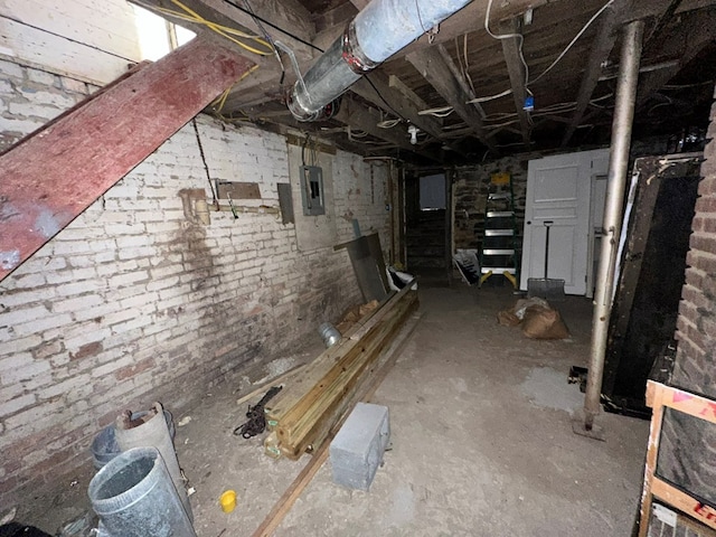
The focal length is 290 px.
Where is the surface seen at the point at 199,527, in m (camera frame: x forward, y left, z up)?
(1.66, 0.91, -1.50)

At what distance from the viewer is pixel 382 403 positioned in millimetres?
2637

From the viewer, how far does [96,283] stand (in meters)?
2.03

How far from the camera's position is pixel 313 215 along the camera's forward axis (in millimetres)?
3961

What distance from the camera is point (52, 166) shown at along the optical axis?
1332mm

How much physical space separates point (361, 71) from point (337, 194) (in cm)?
301

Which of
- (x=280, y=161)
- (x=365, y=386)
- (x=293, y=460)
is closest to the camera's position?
(x=293, y=460)

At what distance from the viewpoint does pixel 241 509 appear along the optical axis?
176 centimetres

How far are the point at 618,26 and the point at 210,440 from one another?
391 cm

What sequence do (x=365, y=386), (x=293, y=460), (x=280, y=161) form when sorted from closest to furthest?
(x=293, y=460)
(x=365, y=386)
(x=280, y=161)

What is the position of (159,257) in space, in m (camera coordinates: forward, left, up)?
(2.37, 1.64, 0.09)

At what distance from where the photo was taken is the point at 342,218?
4.59 meters

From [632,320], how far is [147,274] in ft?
12.5

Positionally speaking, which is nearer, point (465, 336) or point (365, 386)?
point (365, 386)

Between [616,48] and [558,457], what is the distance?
3.05m

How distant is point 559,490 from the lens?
1772 mm

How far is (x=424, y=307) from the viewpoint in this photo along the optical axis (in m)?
5.09

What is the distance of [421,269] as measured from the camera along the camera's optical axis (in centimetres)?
785

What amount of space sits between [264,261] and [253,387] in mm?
1350

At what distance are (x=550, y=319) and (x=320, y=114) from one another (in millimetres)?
3491

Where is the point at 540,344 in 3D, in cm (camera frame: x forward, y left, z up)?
(351, -223, -92)

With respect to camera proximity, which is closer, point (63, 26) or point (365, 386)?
point (63, 26)

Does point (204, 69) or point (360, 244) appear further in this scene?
point (360, 244)
